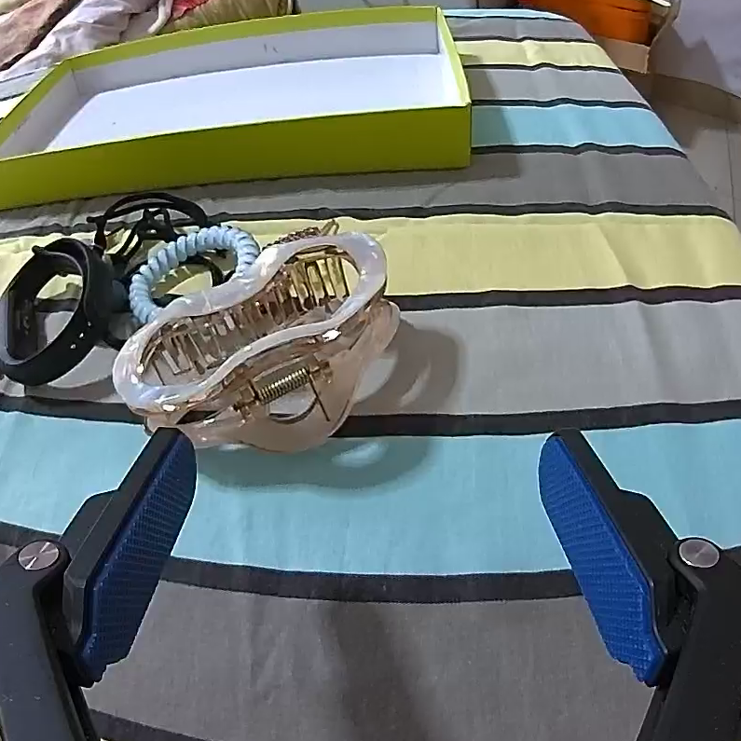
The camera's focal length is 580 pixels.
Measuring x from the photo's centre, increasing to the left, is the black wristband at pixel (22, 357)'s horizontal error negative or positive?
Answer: Positive
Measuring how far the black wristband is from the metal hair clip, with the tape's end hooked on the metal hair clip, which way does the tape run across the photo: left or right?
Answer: Left
